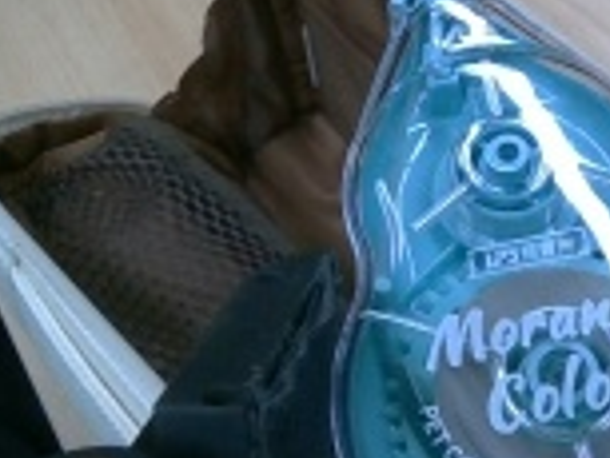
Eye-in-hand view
**From where this photo was taken, how far away is the teal correction tape dispenser at (556,368) in cm?**
7.7 cm

**Camera distance of the point at (608,213) in cm?**
8.1 cm

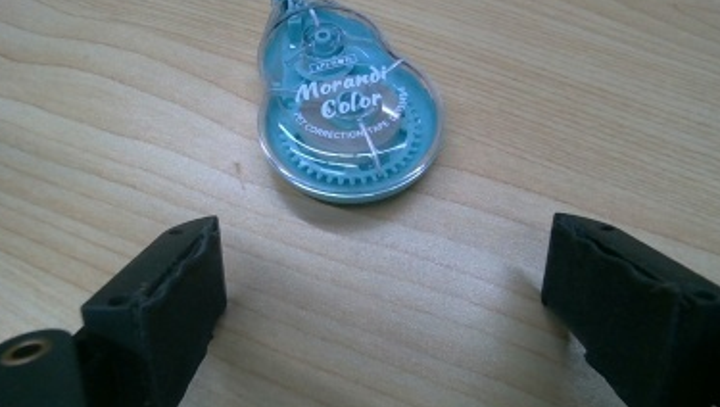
**From where this photo was taken, how far away is the correction tape at (348,121) in cm?**
11.0 cm

**Camera distance of the point at (252,81) in cm?**
13.8 cm

